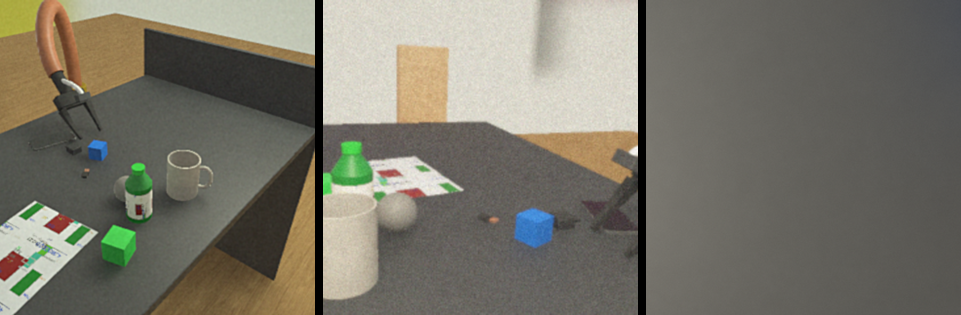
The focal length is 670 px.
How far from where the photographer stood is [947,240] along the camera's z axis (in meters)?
0.136

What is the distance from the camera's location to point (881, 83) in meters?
0.153

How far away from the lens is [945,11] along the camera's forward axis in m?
0.161

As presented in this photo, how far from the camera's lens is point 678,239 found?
0.138 m

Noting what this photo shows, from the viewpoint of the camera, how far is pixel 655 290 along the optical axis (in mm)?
134

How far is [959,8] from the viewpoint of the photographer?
161 millimetres

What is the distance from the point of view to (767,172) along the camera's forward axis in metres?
0.144

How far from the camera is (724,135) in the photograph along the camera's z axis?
5.83 inches

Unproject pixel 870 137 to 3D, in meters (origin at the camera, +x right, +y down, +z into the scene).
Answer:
(0.015, -0.004, 0.147)

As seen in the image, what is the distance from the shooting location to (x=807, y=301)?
0.132 meters
